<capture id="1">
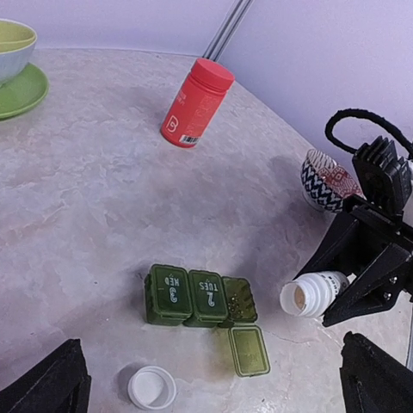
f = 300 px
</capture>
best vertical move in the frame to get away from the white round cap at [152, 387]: up
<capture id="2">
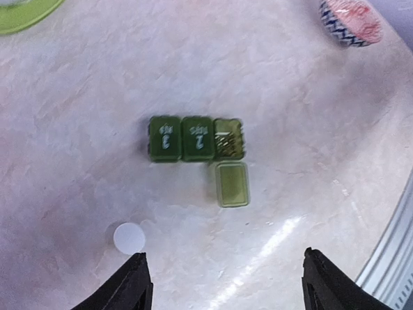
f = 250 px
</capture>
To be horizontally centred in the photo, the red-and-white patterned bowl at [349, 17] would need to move left.
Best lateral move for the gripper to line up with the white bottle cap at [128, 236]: left.
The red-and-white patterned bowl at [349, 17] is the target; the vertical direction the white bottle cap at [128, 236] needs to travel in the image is up.
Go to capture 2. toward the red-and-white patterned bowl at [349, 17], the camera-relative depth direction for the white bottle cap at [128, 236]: farther
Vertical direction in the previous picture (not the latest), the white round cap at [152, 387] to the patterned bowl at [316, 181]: up.
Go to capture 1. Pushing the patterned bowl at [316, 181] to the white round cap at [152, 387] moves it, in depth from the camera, closer
